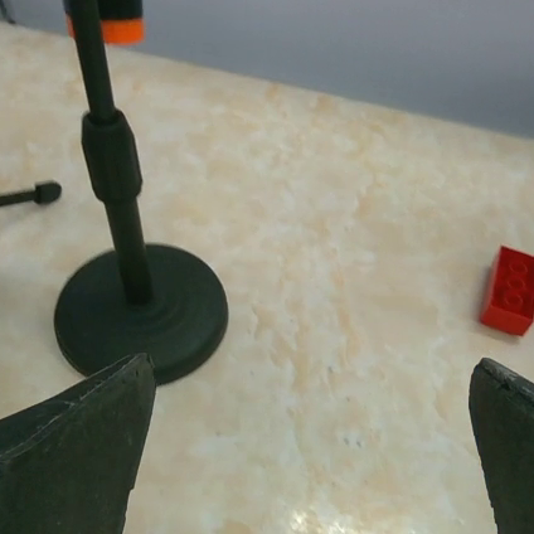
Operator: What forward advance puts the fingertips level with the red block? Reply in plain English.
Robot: About 6.4 inches along the axis.
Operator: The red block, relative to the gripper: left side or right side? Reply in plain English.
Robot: Going by the photo, right.
